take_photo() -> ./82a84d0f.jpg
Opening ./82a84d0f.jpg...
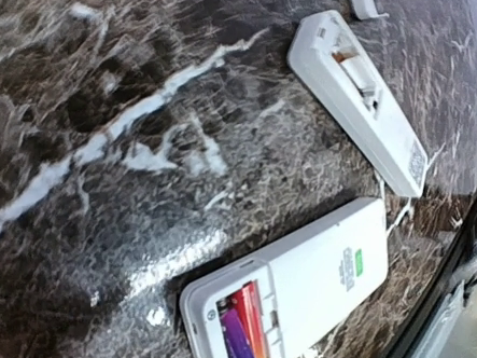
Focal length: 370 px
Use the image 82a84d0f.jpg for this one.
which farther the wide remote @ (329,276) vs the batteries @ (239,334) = The wide remote.
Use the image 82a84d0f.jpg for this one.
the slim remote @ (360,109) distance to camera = 180 mm.
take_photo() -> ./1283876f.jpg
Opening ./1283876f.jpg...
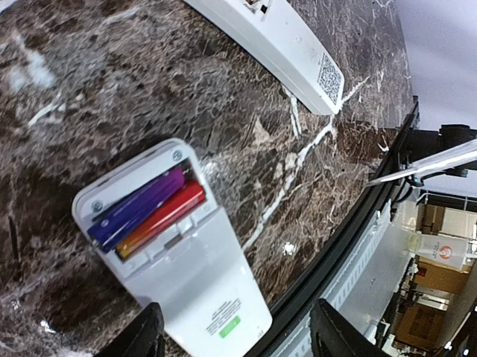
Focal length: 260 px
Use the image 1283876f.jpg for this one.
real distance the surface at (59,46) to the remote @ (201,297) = 122 mm.
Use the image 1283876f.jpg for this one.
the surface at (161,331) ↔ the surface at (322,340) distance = 63 mm.
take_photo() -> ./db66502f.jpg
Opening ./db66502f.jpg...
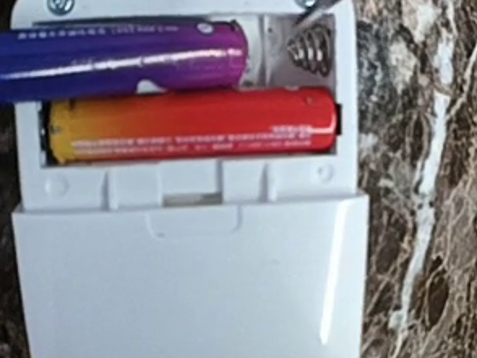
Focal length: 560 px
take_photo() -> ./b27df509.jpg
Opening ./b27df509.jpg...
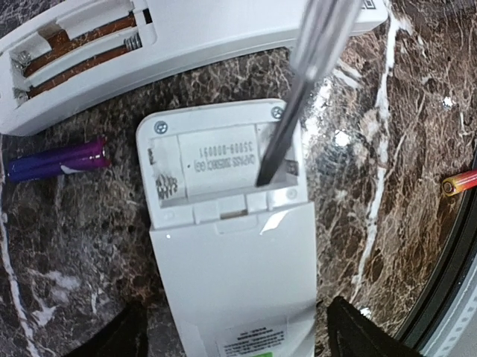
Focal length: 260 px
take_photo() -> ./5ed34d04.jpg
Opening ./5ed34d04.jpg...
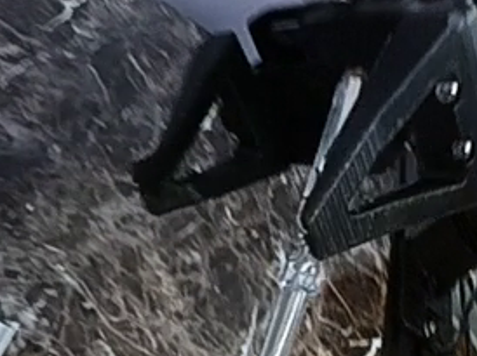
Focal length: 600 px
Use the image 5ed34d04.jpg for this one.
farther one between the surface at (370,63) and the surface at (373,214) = The surface at (370,63).
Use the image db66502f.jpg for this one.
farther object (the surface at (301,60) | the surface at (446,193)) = The surface at (446,193).
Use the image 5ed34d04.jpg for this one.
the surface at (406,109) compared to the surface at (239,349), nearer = The surface at (406,109).
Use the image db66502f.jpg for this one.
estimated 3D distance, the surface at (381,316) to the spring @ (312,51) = 73 mm.
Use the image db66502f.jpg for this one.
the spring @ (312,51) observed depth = 84 mm.
